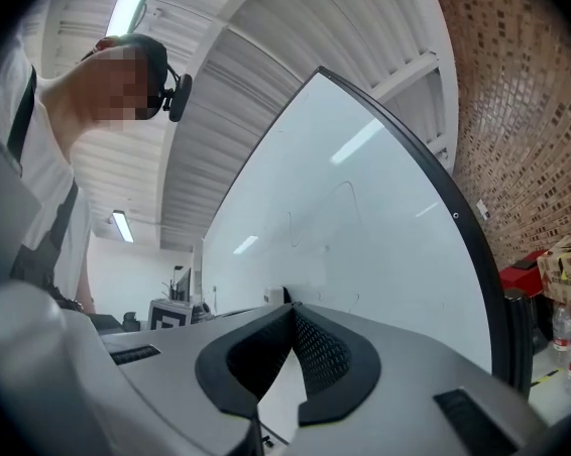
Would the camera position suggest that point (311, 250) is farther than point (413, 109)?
No

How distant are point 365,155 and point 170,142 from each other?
2079 millimetres

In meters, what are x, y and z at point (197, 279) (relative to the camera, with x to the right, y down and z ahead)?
(-2.372, 1.392, 3.699)

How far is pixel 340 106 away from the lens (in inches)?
9.45

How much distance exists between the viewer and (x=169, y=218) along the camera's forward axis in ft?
9.278

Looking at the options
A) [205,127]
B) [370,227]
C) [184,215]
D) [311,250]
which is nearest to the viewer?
[370,227]

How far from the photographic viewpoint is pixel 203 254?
3.611ft

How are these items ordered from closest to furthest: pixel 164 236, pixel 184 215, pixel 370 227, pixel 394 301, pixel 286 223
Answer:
pixel 394 301, pixel 370 227, pixel 286 223, pixel 184 215, pixel 164 236

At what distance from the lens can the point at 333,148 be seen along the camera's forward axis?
0.803 feet

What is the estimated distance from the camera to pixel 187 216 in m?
2.919

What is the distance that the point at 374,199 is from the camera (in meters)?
0.177

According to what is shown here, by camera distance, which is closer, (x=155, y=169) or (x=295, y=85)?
(x=295, y=85)

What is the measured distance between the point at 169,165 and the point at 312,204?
2.441 m

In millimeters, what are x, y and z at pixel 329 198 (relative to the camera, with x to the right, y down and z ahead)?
(71, -48, 239)

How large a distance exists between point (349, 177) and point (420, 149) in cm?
10.4

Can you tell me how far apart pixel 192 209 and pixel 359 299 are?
3267 millimetres

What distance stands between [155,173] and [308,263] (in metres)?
2.695

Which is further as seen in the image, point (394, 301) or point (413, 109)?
point (413, 109)

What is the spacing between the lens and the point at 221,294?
0.609m

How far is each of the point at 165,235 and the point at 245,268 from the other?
417.0cm

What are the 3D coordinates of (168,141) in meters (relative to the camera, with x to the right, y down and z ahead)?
(-1.350, -0.981, 1.380)

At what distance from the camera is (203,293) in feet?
3.085

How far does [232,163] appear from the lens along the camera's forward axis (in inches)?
81.19
